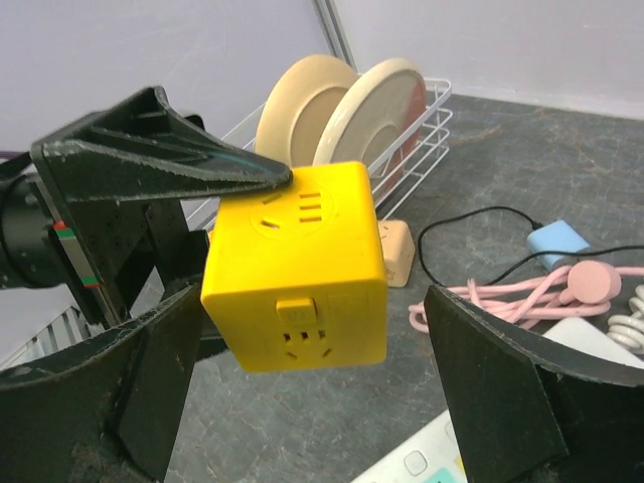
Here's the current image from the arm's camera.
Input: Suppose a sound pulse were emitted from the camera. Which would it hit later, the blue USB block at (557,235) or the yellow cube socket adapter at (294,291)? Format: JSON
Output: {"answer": "the blue USB block"}
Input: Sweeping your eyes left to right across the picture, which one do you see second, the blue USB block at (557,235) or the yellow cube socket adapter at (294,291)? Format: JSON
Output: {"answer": "the blue USB block"}
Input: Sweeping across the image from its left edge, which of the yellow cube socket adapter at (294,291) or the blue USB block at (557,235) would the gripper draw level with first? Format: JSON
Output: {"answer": "the yellow cube socket adapter"}
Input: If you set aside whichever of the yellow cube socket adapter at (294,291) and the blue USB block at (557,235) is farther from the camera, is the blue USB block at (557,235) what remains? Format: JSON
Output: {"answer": "no"}
